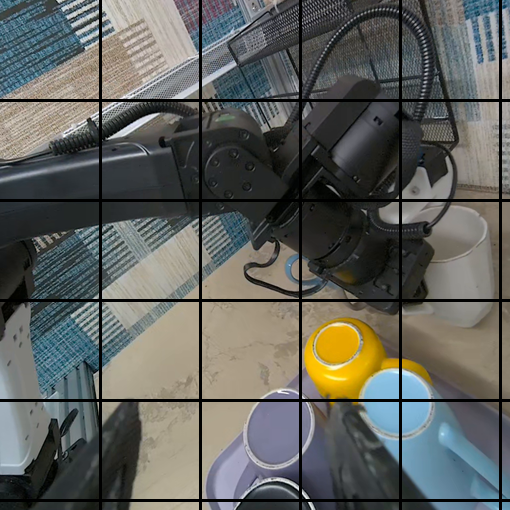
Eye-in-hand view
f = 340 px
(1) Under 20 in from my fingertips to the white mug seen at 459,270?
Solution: yes
